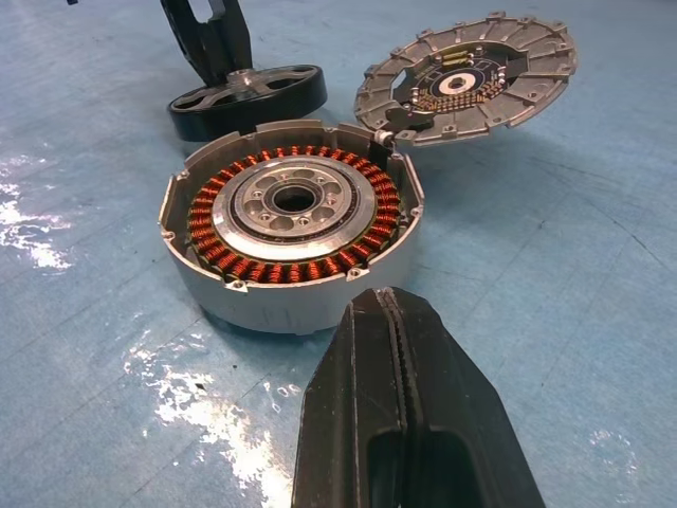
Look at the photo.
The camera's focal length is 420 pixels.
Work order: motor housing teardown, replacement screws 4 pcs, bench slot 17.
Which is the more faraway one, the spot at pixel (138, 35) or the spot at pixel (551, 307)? the spot at pixel (138, 35)
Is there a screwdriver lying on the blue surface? No, none in view.
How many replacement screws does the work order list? The work order lists 4 replacement screws.
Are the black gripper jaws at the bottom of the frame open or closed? The jaws are closed, with their tips together.
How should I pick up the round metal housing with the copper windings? Grip the outer metal wall, keep off the windings.
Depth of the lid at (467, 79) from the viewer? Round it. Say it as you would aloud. nineteen centimetres
